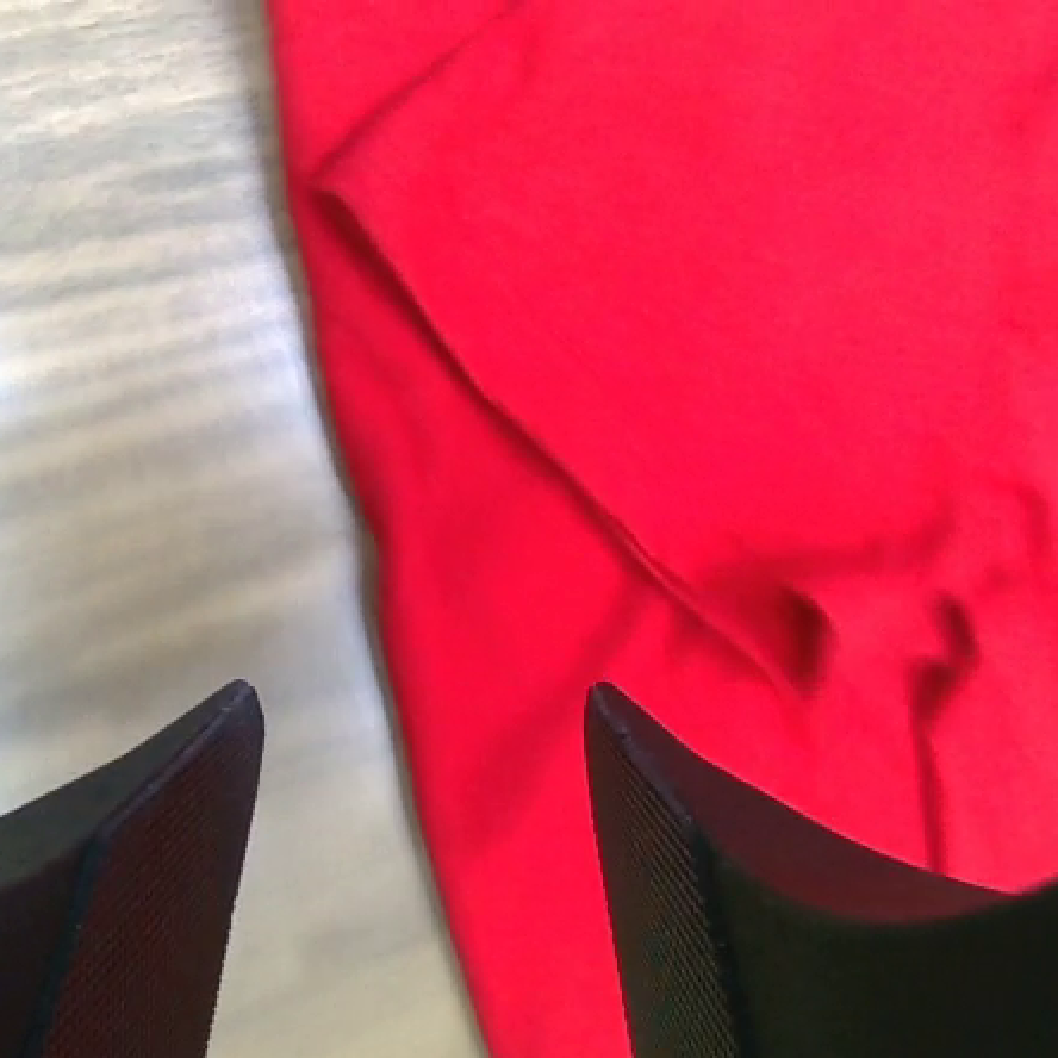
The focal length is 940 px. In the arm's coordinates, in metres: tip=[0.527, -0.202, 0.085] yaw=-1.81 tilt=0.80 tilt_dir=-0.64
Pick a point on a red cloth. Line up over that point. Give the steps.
Red cloth: pixel (718, 303)
Going straight down, the gripper lands at: (330, 634)
Error right in the image ≈ 0.087 m
Error up in the image ≈ 0.071 m
Image right, in the arm's axes = (cos(yaw), sin(yaw)) = (cos(-1.81), sin(-1.81)) = (-0.237, -0.972)
Image up, in the arm's axes = (-sin(yaw), cos(yaw)) = (0.972, -0.237)
Move = error right × image right + error up × image up = 0.087 × (-0.237, -0.972) + 0.071 × (0.972, -0.237) = (0.048, -0.101) m
Goal = tip + move = (0.527, -0.202) + (0.048, -0.101) = (0.575, -0.303) m
Length of the move = √(0.048² + (-0.101)²) = 0.112 m
Lined up before the move (within 0.02 m)? 0.112 ≥ 0.02, so no
